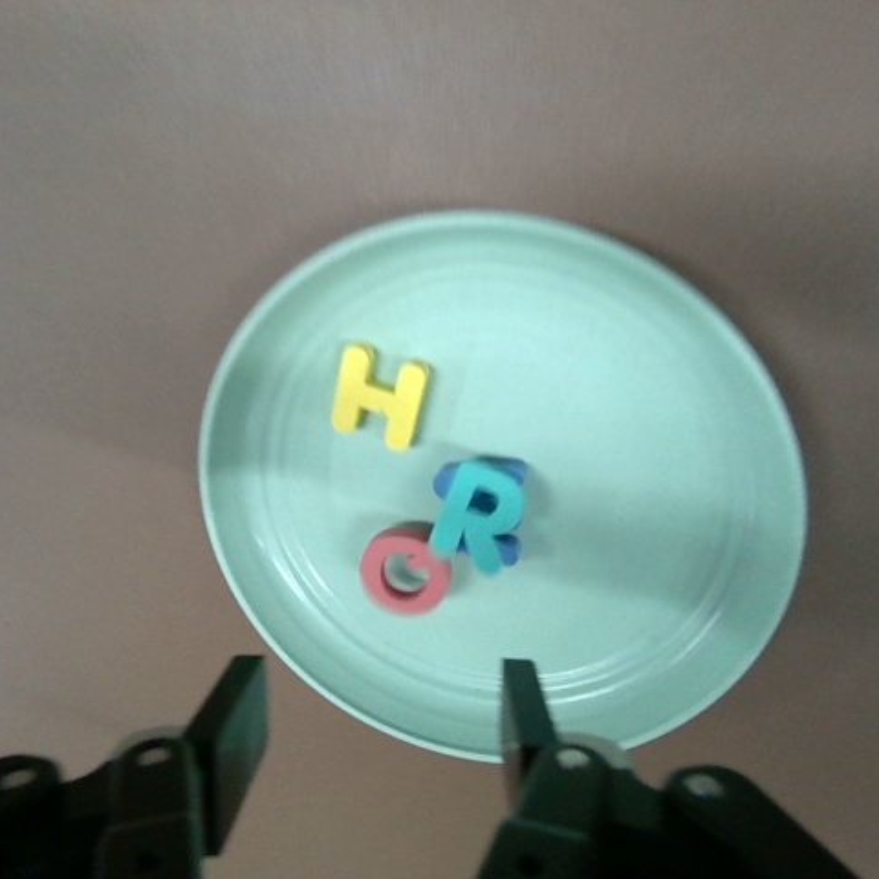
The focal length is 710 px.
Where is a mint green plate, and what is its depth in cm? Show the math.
Location: (581, 365)
Edge pixels: (204, 511), (797, 454)
Apparent size = √((797 − 204)² + (511 − 454)²) = 596 px
Actual size ≈ 19.7 cm
Distance from the camera = focal length × actual size / apparent size = 710 × 19.7 / 596 = 23.5 cm
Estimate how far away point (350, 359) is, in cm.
24.1
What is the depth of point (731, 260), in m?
0.21
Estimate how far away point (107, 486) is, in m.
0.30
